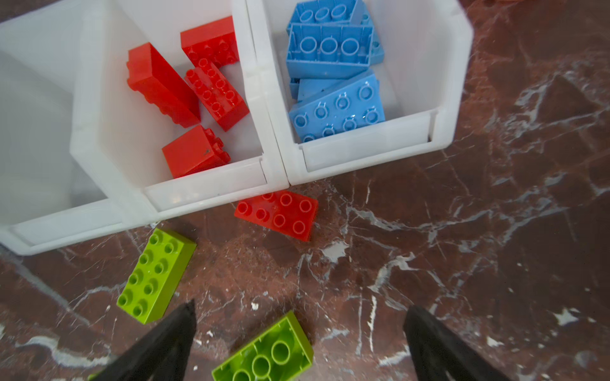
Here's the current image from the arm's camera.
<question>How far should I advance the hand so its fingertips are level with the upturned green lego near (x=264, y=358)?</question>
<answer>Around 0.024 meters to go.</answer>
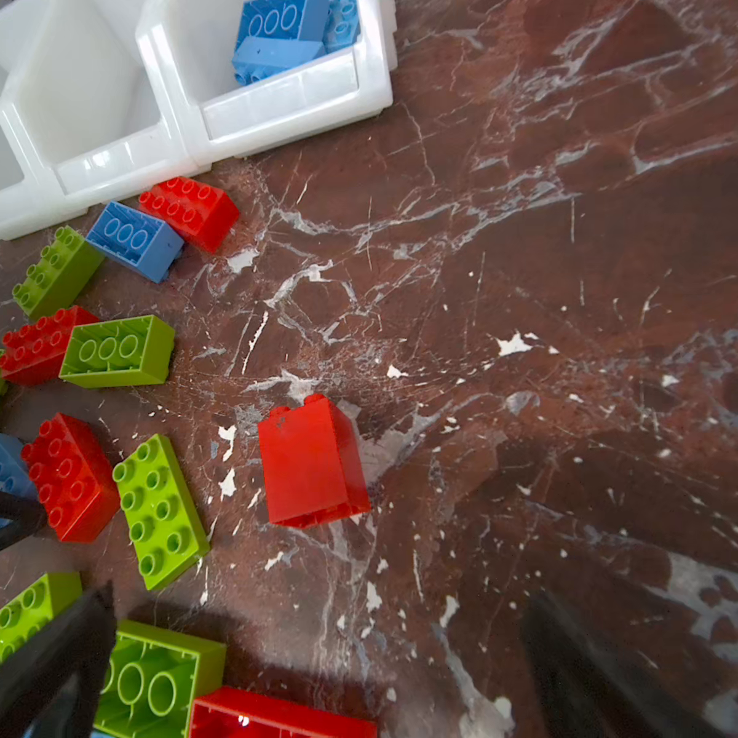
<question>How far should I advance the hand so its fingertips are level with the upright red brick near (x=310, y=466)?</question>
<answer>Around 0.063 meters to go.</answer>
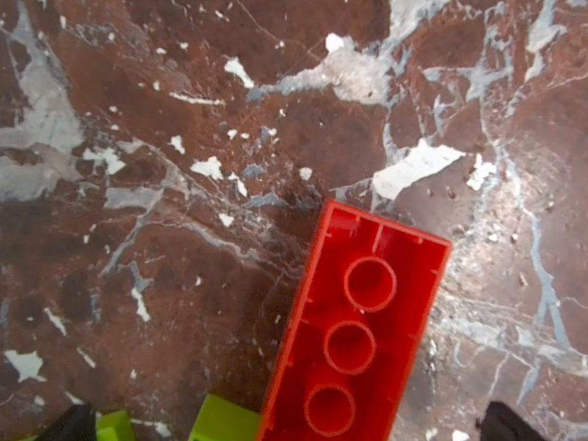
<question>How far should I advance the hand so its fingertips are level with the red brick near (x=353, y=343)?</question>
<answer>Around 0.017 meters to go.</answer>
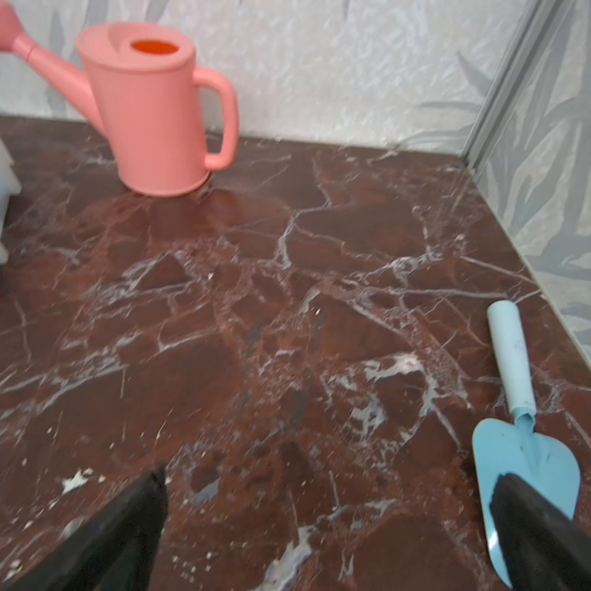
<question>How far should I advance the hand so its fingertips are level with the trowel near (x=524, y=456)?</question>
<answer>Around 0.089 meters to go.</answer>
